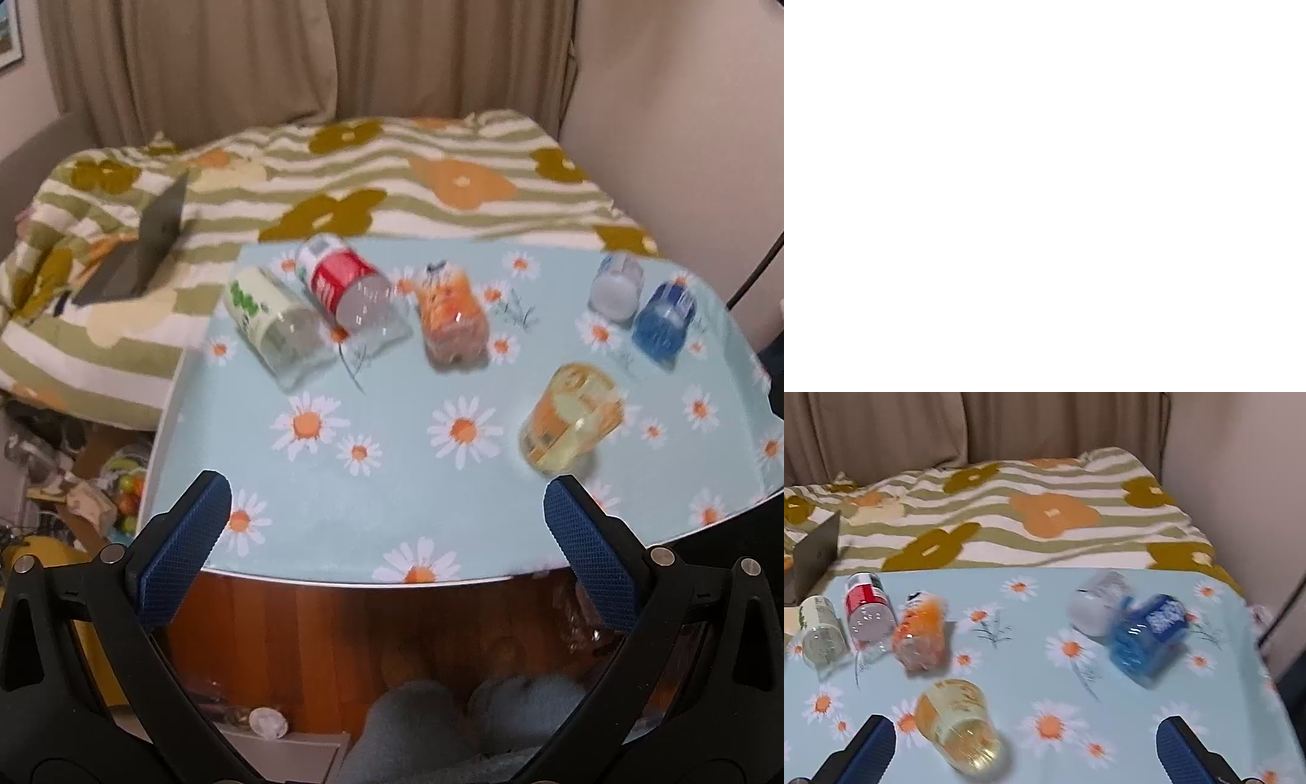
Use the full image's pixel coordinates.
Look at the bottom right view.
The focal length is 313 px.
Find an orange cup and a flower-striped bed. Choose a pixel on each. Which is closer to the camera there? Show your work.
Orange cup: pixel (920, 635), depth ≈ 32.8 cm
Flower-striped bed: pixel (1002, 524), depth ≈ 87.3 cm
Comparison: 32.8 < 87.3
Closer to the camera: orange cup
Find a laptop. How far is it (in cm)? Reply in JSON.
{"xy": [812, 570], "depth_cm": 80.6}
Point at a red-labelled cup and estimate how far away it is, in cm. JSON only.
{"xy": [868, 610], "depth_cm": 36.4}
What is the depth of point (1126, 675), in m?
0.338
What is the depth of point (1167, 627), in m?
0.308
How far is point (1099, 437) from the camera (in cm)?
136.7
